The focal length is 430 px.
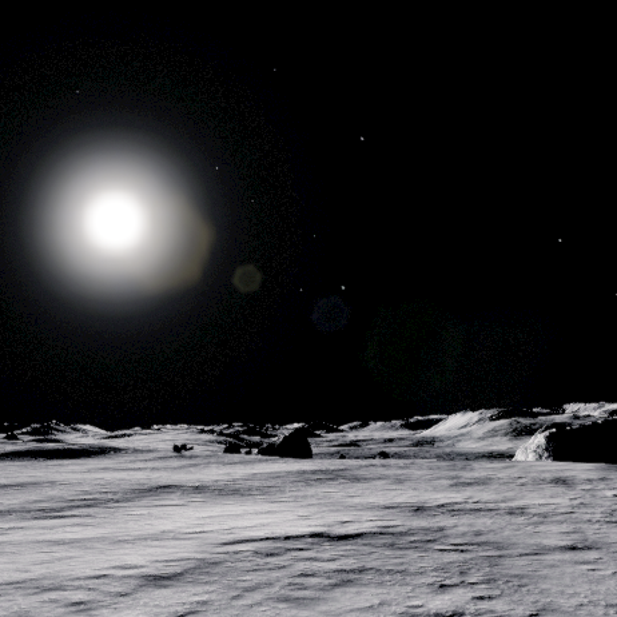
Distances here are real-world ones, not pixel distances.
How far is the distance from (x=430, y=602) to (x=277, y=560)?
501cm

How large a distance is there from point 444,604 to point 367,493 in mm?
22207

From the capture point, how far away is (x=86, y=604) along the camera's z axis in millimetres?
8875

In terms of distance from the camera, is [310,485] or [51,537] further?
[310,485]

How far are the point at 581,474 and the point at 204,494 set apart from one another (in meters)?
33.6

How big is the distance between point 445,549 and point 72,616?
35.3 feet

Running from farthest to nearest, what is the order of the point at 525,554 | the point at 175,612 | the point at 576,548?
the point at 576,548 → the point at 525,554 → the point at 175,612

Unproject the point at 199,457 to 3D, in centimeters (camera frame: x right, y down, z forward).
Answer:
(-1869, 2556, 7183)

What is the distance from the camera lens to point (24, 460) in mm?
69110

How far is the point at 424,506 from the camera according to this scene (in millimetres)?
23657

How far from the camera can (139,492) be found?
31687 mm

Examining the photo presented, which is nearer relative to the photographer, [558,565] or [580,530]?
[558,565]

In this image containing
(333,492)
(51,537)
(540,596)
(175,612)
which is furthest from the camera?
(333,492)

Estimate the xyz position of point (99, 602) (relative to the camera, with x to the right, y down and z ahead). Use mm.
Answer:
(-4463, 6289, 8962)

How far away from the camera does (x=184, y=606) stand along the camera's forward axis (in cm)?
874

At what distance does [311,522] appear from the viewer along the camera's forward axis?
745 inches

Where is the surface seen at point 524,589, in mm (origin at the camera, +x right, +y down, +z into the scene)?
(4785, 6366, 10113)

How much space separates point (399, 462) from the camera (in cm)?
5753

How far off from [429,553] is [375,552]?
1.60 metres

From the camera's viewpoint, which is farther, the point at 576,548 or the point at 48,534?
the point at 48,534

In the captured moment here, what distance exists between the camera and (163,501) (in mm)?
27119

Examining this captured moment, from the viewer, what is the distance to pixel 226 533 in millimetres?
16708

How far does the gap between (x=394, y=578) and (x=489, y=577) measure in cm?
235
